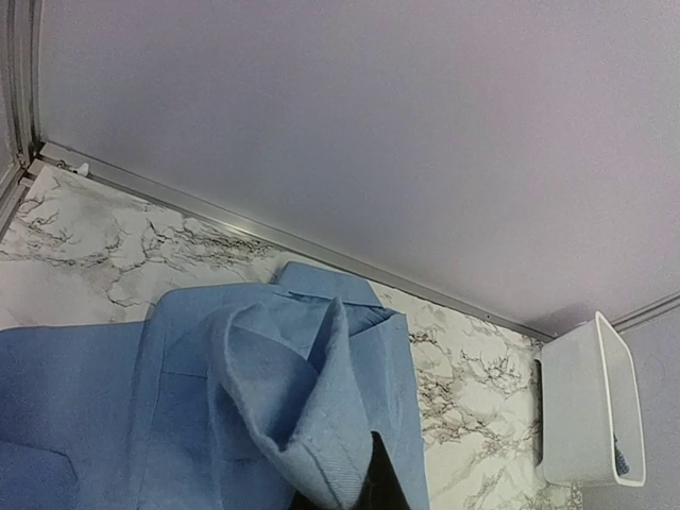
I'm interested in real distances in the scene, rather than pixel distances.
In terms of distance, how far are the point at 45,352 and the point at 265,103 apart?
0.304 metres

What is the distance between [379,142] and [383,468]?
12.27 inches

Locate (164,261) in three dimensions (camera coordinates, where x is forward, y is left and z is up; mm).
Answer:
(344, 192, 0)

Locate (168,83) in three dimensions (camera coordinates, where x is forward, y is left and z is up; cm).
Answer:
(27.3, 16.4, 16.4)

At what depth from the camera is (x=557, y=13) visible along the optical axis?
7.98 inches

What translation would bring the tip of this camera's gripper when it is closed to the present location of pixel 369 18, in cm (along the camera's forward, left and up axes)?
(13.6, -1.6, 23.8)

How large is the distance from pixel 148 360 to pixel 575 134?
1.529ft

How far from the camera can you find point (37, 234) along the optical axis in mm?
267

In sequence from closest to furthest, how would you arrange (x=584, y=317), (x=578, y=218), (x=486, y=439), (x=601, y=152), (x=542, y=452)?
(x=601, y=152) → (x=578, y=218) → (x=486, y=439) → (x=542, y=452) → (x=584, y=317)

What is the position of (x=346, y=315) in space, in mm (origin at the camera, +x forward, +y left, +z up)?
(431, 0, -64)

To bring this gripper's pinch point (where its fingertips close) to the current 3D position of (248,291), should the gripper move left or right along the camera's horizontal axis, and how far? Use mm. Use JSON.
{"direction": "left", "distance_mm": 101}

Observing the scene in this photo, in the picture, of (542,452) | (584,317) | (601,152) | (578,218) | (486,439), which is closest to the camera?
(601,152)

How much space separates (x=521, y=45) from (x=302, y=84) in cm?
19.0

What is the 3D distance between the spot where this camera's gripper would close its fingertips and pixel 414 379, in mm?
387

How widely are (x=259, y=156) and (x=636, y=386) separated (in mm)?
918

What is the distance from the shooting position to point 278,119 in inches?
12.40

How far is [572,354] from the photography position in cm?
59.7

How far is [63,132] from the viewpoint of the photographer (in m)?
0.305

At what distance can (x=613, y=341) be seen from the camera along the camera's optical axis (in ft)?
2.120

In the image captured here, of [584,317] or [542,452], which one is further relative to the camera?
[584,317]

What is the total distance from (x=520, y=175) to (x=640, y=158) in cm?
16.3

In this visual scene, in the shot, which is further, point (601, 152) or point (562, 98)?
point (601, 152)

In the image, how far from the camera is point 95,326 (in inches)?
10.80

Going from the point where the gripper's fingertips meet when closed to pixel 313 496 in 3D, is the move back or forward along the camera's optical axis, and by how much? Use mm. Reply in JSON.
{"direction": "back", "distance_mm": 32}

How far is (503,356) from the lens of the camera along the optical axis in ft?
2.043

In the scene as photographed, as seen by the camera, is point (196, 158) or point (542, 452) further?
point (542, 452)

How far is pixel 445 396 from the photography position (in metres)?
0.490
